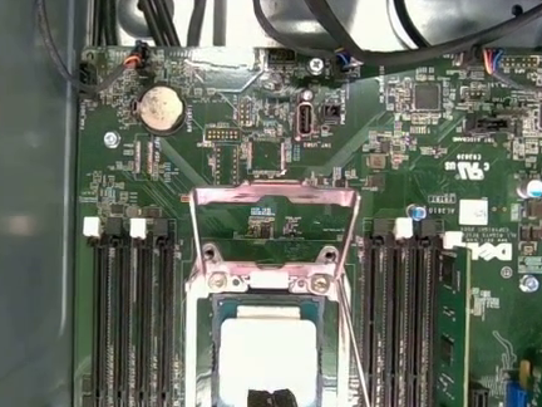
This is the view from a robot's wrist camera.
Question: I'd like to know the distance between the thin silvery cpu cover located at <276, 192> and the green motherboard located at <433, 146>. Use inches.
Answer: 3.0 inches

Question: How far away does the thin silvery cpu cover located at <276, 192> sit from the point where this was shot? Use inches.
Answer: 9.1 inches

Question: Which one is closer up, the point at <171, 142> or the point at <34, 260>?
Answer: The point at <34, 260>

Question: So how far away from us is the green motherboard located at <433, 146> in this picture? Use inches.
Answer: 9.2 inches

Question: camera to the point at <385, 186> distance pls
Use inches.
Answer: 9.2 inches

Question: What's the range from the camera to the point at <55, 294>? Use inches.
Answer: 8.4 inches

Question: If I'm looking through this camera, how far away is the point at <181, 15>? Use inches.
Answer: 9.7 inches

